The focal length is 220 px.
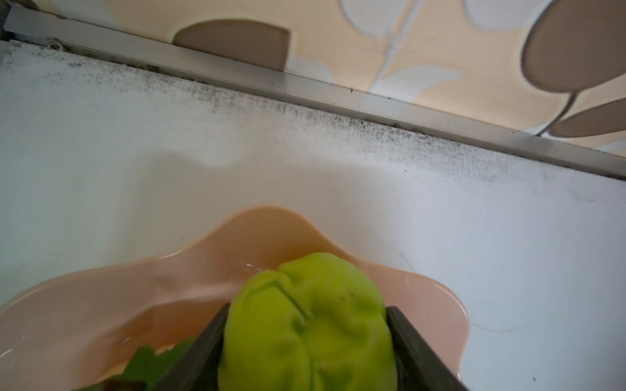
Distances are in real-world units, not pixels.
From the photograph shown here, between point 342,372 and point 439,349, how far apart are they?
73 millimetres

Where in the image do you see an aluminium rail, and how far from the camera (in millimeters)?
(305, 85), 202 millimeters

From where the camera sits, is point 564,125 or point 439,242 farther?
point 564,125

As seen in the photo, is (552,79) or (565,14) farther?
(552,79)

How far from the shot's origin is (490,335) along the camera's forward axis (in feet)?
0.584

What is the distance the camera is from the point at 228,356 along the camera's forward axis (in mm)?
72

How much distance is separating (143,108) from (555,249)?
0.365 metres

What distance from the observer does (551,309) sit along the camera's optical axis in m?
0.190

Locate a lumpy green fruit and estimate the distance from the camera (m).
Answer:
(290, 338), 0.069 m

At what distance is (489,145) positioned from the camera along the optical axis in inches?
8.79

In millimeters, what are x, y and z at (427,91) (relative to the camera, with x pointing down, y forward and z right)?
(-89, 200, 106)

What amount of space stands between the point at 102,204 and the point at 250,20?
0.520ft

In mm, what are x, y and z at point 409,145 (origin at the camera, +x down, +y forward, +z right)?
(-41, 190, 85)

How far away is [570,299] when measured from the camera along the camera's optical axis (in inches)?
7.65

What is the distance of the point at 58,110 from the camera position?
0.151 meters

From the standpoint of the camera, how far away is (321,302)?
75 millimetres

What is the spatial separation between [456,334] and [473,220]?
118mm

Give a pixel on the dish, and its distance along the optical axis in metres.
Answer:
[101, 297], 0.091 metres

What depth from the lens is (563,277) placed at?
196 mm

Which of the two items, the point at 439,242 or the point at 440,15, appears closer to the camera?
the point at 440,15
